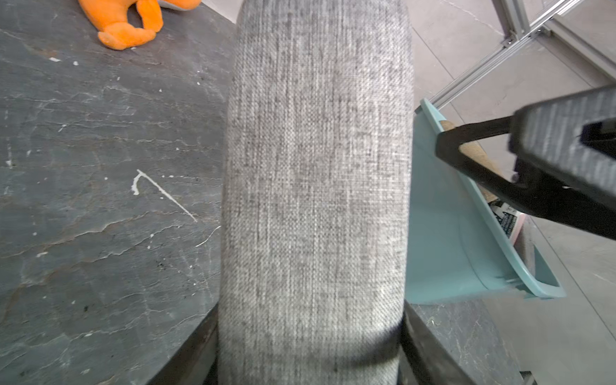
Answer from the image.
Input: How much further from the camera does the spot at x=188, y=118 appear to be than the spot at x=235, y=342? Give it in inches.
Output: 8.8
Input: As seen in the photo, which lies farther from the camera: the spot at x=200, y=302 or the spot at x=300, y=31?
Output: spot at x=200, y=302
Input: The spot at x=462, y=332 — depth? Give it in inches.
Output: 18.4
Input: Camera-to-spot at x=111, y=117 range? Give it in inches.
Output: 9.1
